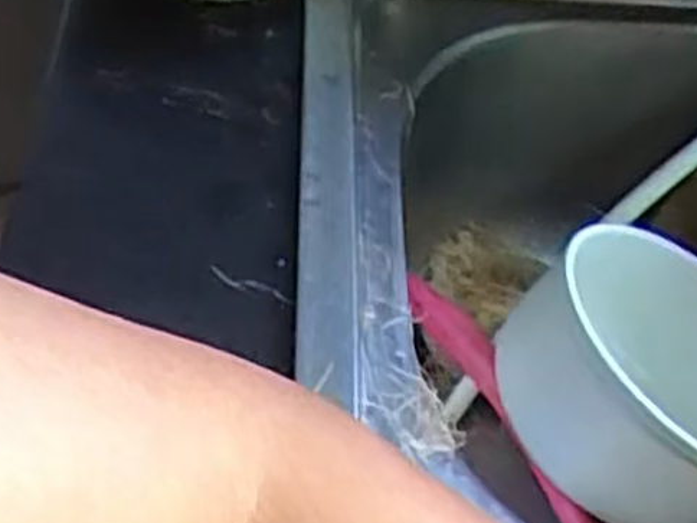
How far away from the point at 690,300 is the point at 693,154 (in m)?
0.07

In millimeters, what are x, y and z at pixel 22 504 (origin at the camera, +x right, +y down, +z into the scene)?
(-56, 41, 182)

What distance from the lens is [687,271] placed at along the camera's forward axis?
0.49 meters

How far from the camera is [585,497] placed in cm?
45.5

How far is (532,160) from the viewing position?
0.54m

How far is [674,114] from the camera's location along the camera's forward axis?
1.713ft

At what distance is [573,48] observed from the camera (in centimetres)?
50.4

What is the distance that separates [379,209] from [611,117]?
17.1cm

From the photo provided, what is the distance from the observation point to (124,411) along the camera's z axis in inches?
8.01

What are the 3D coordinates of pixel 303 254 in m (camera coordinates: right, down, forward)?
(-0.016, -0.002, 0.361)

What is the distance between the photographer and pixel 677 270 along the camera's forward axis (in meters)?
0.49

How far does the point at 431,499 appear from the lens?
0.762ft

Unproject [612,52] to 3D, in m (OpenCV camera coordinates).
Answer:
(0.116, -0.093, 0.509)

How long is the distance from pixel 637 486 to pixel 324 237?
164 mm

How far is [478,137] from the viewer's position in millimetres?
534
